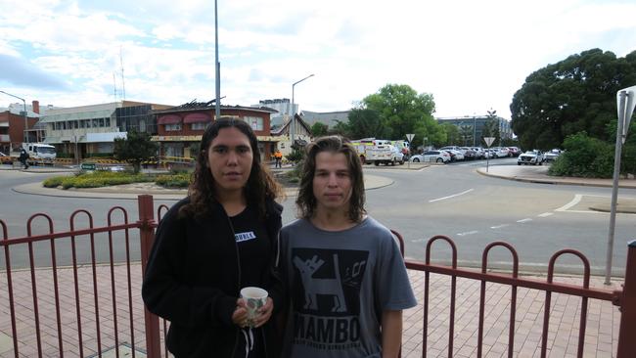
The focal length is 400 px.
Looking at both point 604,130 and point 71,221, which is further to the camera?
point 604,130

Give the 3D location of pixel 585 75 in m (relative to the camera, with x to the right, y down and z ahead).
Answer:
(19.95, -7.70, 30.00)

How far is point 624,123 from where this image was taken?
5.86 metres

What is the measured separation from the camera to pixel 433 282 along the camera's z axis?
561 cm

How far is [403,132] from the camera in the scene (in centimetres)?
6544

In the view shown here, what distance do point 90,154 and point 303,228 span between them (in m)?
60.5

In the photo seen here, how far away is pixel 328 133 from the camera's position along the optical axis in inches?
81.0

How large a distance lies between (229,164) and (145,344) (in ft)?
9.45

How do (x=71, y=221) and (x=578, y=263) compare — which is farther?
(x=578, y=263)

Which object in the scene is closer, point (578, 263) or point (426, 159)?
point (578, 263)

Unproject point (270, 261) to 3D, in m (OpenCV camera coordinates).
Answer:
(-0.22, 0.38, 1.86)

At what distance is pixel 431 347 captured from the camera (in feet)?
12.4

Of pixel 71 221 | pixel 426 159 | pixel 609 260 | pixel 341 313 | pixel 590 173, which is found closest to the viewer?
pixel 341 313

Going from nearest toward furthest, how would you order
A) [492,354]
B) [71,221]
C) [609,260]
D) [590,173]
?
[71,221], [492,354], [609,260], [590,173]

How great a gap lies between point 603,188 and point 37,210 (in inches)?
915

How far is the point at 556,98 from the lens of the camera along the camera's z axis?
1161 inches

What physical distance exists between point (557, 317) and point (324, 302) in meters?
3.78

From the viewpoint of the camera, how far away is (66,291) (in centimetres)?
526

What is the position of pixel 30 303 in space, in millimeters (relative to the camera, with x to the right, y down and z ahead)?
(-3508, 1524, 4914)

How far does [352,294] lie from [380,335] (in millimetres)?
283

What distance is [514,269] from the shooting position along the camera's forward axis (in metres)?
1.99

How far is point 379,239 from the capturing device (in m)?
1.78

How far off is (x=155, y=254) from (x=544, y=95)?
33.7 m
